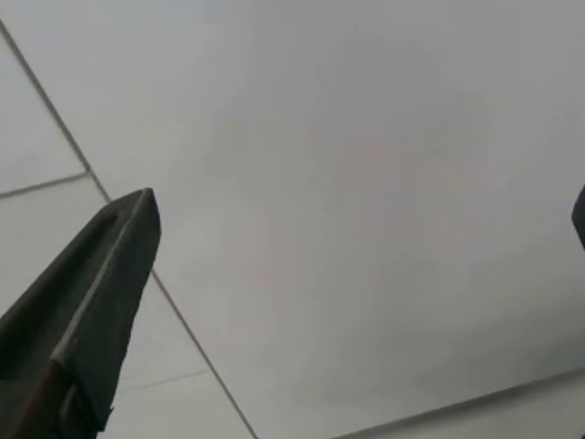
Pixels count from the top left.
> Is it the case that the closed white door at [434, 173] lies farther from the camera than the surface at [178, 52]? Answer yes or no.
yes
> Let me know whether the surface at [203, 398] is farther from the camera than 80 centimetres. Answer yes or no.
no
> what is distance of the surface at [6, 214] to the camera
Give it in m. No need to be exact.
0.26
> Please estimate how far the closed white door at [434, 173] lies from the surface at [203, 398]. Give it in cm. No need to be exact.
26
